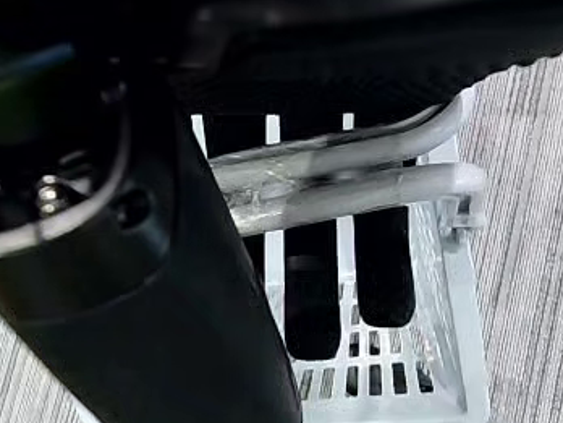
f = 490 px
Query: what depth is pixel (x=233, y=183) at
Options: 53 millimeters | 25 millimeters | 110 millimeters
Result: 110 millimeters
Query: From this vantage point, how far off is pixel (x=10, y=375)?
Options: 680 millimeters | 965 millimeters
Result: 680 millimeters
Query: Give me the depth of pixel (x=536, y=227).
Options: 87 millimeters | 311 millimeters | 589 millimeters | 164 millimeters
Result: 589 millimeters
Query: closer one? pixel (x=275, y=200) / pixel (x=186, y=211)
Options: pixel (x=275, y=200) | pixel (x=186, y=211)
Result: pixel (x=186, y=211)
